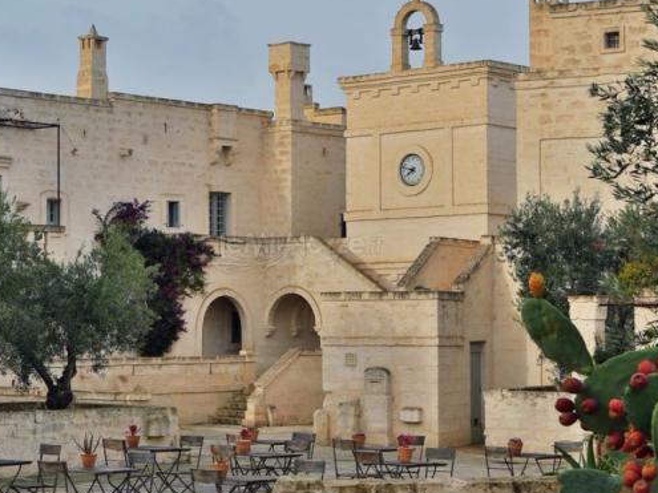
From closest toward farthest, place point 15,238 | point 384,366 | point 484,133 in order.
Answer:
point 15,238 < point 384,366 < point 484,133

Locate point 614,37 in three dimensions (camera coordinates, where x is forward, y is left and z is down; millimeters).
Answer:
(36141, -5944, -4342)

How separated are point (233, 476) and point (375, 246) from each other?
73.9 feet

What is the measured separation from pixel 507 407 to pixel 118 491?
10.2 meters

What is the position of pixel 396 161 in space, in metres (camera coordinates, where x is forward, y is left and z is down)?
(42.21, -1.65, -2.07)

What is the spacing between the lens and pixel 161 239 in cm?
4165

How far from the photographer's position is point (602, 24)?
36.3 metres

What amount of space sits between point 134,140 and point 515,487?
35.3 m

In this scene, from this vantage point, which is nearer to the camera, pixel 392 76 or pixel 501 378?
pixel 501 378

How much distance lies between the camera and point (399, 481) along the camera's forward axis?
9.21 metres

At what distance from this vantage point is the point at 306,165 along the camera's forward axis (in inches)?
1872

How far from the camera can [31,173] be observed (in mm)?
41060

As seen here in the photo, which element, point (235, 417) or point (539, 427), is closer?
point (539, 427)

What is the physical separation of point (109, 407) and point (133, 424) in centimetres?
63

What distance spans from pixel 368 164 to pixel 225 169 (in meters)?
5.08

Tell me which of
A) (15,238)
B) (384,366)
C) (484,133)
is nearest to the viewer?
(15,238)

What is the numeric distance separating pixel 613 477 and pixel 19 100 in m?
34.2

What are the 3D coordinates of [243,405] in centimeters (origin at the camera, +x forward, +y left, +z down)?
(3727, 183, 344)

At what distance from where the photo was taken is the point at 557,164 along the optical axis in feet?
116

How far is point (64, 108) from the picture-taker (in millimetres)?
41954

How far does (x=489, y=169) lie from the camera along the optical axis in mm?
40746

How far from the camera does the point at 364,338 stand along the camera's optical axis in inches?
1307
